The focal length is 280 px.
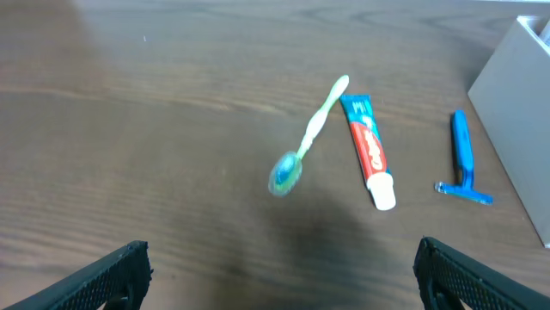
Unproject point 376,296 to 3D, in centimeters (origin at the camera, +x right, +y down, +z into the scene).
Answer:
(7.0, 9.9, 19.4)

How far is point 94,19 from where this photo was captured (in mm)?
463

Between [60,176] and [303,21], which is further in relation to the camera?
[303,21]

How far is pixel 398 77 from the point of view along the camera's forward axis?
354 millimetres

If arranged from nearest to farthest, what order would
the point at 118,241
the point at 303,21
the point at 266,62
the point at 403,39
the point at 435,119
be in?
the point at 118,241 < the point at 435,119 < the point at 266,62 < the point at 403,39 < the point at 303,21

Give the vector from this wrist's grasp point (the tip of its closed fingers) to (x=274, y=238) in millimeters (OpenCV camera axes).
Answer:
(-1, 32, 126)

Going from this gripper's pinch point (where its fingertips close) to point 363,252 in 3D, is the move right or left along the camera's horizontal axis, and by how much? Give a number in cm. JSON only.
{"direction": "right", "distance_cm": 6.8}

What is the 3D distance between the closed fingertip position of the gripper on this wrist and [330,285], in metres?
0.126

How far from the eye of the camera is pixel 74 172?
0.263 meters

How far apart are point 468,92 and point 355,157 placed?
17.7cm

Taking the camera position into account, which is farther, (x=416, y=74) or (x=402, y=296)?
(x=416, y=74)

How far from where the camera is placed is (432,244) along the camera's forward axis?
0.083 meters

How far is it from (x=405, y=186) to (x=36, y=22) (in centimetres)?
60.4

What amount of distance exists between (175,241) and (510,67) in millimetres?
337

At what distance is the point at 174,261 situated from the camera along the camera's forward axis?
21.1 centimetres

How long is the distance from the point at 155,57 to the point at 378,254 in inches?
14.59

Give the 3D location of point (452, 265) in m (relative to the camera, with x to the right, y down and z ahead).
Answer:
(0.046, 0.029, 0.073)

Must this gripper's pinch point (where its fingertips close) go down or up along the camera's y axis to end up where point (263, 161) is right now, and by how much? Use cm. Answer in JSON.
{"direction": "up", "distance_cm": 2.8}

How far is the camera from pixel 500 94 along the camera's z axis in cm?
27.0

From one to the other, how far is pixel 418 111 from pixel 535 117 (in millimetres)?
103

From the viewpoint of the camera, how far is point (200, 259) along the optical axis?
0.211 metres

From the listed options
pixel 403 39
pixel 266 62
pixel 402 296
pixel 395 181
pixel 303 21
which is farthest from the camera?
pixel 303 21

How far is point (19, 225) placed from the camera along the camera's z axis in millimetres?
230

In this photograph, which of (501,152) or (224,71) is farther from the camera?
(224,71)

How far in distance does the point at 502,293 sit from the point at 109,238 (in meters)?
0.248

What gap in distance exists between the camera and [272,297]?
195 mm

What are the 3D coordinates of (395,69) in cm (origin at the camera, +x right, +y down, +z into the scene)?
(15.6, -11.3, 36.5)
